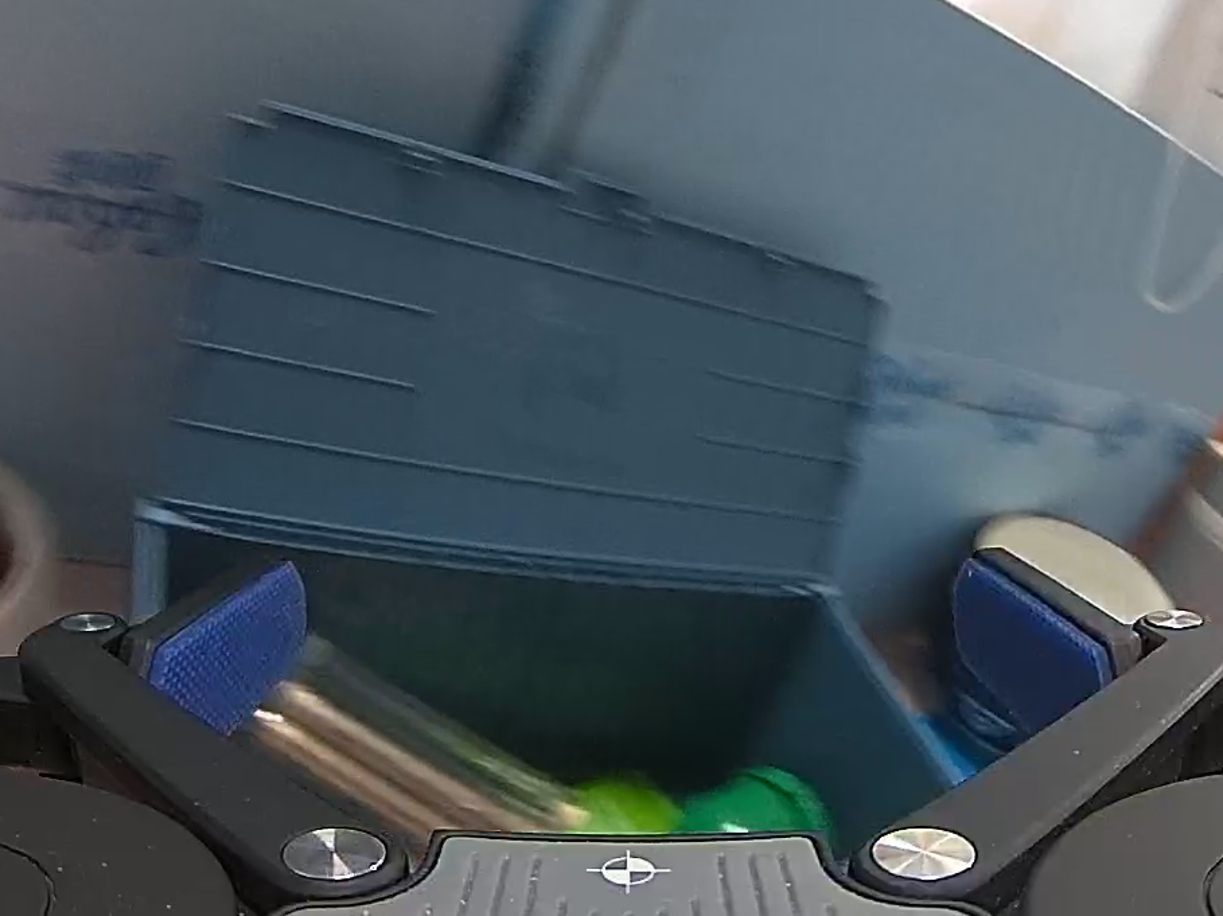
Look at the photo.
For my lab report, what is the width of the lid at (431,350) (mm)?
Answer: Maybe 102 mm.
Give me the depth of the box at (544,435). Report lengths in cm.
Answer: 26.6 cm.
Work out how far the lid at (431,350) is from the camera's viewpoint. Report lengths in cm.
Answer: The camera is 24.9 cm from the lid at (431,350).
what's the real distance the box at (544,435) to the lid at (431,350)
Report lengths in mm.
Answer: My estimate is 39 mm.
